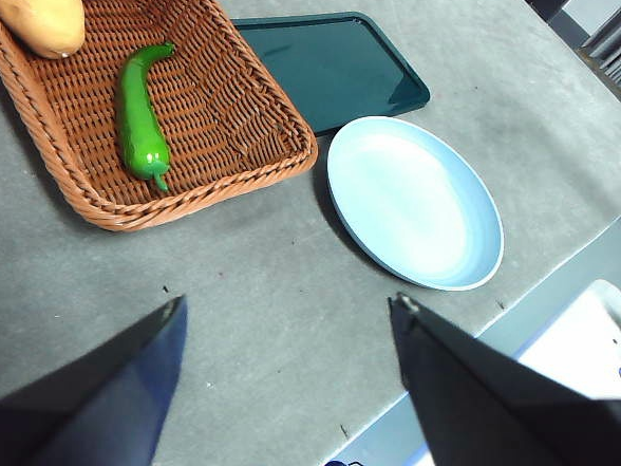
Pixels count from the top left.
The forward distance from the fingertips along the gripper's axis to the potato at 33,3 is 25.1 centimeters.
In this image, the potato at 33,3 sits on the gripper's left.
